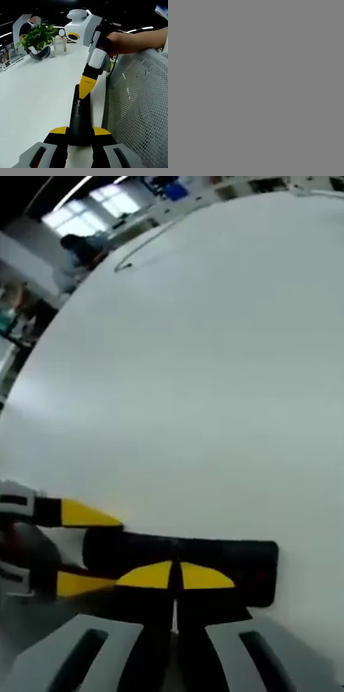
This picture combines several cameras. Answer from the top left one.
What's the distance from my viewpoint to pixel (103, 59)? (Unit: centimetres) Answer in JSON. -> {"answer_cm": 10.6}
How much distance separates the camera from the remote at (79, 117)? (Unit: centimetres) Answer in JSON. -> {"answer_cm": 11.9}
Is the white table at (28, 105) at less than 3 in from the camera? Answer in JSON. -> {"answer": false}
